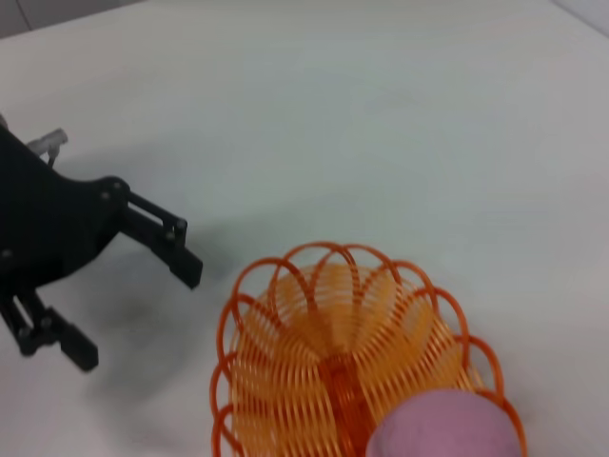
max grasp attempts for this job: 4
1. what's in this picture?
a black robot gripper is over a pale surface, next to an orange woven basket with a pinkish-purple rounded object in it.
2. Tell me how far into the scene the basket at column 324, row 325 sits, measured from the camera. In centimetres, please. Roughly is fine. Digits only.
32
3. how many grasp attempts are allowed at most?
up to 4 grasp attempts are allowed.
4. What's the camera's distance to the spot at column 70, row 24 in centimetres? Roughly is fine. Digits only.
66
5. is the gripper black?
yes, it's black.
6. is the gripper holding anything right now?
no, its jaws are open and empty.
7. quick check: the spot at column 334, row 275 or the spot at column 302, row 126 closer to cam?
spot at column 334, row 275
